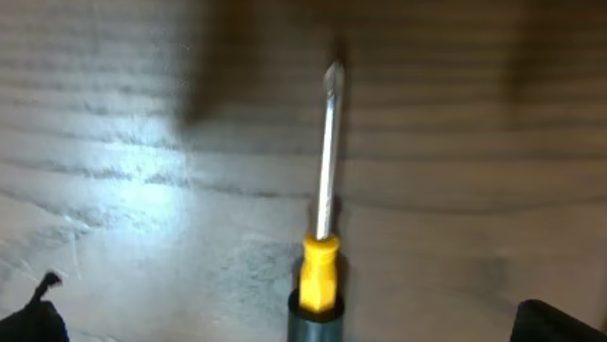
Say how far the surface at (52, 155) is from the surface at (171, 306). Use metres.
My estimate is 0.064 metres.

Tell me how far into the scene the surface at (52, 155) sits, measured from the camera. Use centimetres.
The depth is 13.3 centimetres.

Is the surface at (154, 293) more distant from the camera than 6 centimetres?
Yes.

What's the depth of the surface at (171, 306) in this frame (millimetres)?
158 millimetres, roughly.

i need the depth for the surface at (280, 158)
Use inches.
Close to 5.3 inches.

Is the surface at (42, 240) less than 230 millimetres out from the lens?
Yes.

